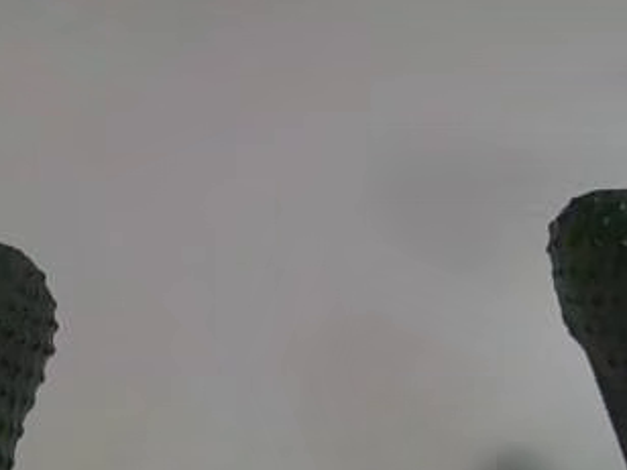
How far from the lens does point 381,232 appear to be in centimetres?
20.1

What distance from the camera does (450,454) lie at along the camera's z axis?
0.150 metres

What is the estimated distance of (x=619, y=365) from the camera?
0.296 feet

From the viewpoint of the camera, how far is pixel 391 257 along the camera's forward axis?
0.193 meters

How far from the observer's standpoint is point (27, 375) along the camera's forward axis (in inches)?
3.61

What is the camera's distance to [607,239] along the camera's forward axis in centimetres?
9.3

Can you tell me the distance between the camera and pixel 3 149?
0.816 ft

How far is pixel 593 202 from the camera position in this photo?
3.82 inches
